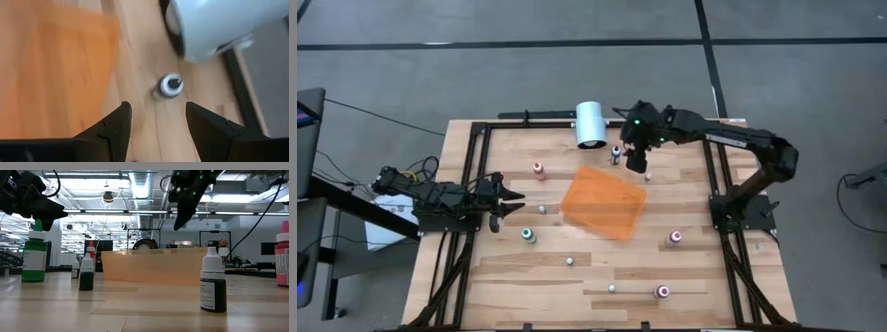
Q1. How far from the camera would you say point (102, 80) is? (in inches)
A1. 10.9 in

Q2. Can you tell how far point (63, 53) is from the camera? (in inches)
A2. 11.0 in

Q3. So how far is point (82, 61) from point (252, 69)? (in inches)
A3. 13.5 in

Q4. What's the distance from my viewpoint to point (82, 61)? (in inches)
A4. 11.0 in

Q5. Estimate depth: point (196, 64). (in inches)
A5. 11.7 in

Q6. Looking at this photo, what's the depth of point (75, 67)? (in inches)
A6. 10.8 in

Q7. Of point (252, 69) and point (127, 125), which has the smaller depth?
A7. point (127, 125)

